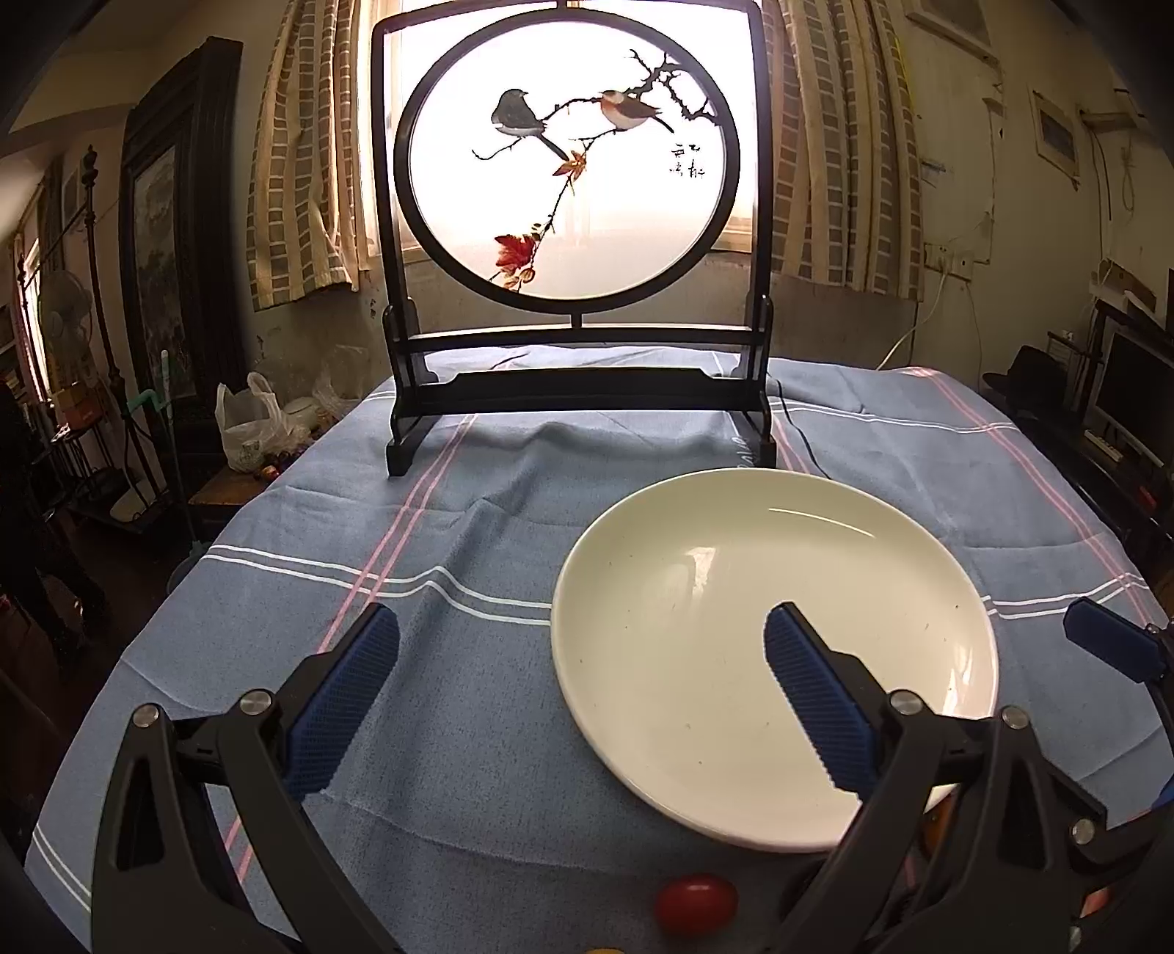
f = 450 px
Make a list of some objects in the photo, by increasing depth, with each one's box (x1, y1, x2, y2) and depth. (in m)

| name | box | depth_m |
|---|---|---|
| white plate | [552, 468, 997, 851] | 0.246 |
| round black framed screen | [393, 8, 740, 314] | 0.310 |
| white plastic bag | [215, 372, 307, 473] | 0.901 |
| white plastic bag | [312, 344, 372, 420] | 1.142 |

